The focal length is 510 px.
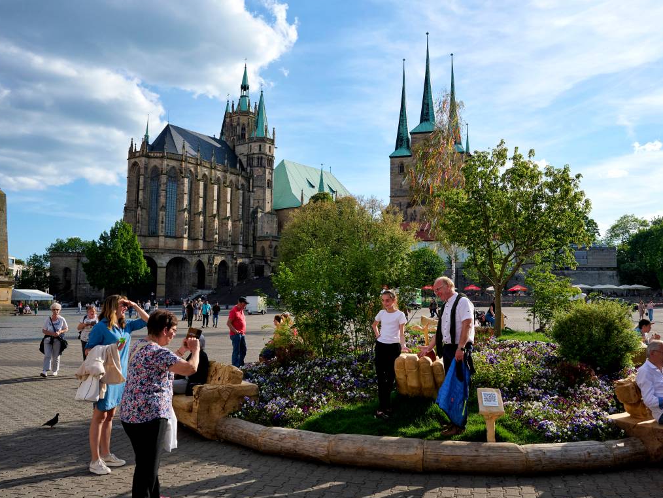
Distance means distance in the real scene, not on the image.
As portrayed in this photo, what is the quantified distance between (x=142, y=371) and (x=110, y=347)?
1623mm

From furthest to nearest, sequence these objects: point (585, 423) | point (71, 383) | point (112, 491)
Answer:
1. point (71, 383)
2. point (585, 423)
3. point (112, 491)

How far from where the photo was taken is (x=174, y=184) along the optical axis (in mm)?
77207

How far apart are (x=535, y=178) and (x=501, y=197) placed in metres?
1.20

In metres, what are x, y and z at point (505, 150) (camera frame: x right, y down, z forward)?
(5.74, -3.25, 16.57)

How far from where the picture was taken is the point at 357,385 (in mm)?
8426

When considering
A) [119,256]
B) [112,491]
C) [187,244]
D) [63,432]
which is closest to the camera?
[112,491]

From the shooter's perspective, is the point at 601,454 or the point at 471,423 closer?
the point at 601,454

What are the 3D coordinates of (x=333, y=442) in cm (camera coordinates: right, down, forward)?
(2, 224, 589)

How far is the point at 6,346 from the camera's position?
61.6 feet

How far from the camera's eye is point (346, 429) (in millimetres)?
6535

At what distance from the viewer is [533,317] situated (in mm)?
16756

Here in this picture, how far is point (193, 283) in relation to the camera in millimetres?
74453

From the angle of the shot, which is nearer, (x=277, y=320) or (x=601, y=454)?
(x=601, y=454)

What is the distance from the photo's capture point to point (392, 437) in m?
5.98

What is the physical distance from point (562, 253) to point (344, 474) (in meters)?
14.0

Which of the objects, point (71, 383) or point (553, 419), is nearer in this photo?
point (553, 419)

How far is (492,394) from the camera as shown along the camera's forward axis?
588 centimetres

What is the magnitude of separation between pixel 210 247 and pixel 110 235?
15958 mm

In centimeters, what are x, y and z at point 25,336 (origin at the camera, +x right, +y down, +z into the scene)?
(-1362, 388, 2323)

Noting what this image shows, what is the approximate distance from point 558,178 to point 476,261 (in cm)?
367

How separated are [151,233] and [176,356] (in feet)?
245

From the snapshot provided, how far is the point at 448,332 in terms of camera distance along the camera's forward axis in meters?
6.36
